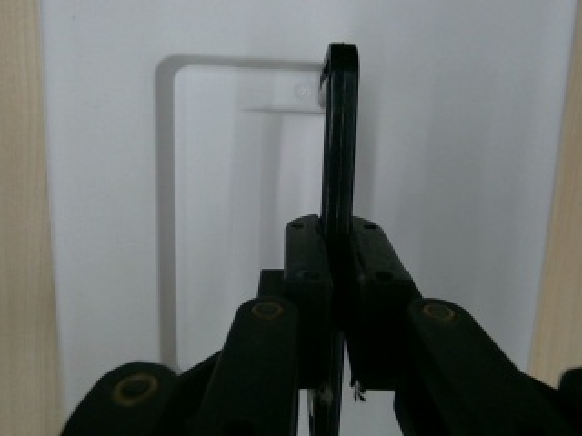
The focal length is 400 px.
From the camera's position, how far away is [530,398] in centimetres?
5.2

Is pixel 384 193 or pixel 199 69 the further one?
pixel 384 193

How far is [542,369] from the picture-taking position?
33.6 centimetres

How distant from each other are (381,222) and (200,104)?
152 millimetres

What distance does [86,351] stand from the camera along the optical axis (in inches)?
11.15

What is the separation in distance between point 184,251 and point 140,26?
15.1cm

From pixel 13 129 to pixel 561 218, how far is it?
403mm

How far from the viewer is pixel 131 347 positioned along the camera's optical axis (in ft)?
0.941

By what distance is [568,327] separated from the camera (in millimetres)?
332

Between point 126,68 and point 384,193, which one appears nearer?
point 126,68

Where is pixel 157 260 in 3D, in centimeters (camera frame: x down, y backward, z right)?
(3.0, -27.9, -9.5)

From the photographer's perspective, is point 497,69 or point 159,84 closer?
point 159,84

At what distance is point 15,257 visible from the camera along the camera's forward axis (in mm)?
266

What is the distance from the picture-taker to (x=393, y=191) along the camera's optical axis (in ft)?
0.952

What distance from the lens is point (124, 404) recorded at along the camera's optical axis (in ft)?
0.171

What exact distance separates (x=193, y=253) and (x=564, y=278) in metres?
0.298

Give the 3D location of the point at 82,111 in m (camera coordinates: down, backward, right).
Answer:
(-0.070, -0.256, -0.136)

